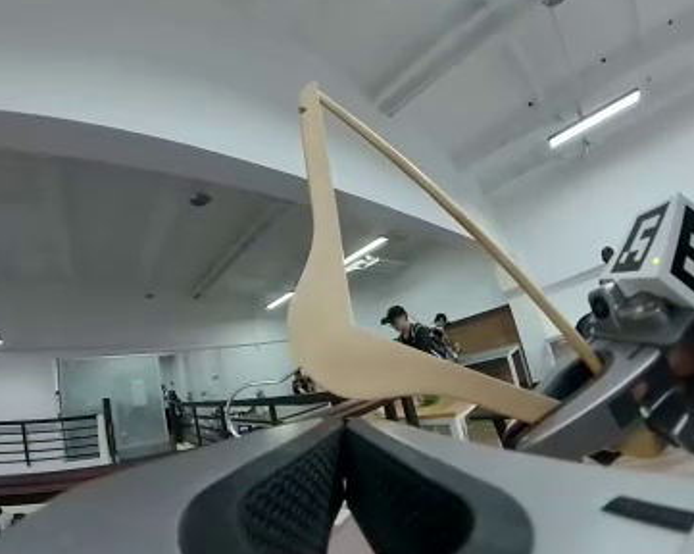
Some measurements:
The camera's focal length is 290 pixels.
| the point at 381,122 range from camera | 2600 millimeters |
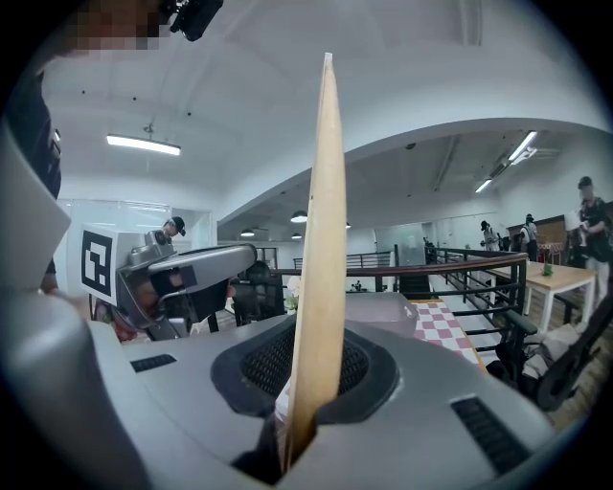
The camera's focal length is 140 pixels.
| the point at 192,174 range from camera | 2528 millimeters |
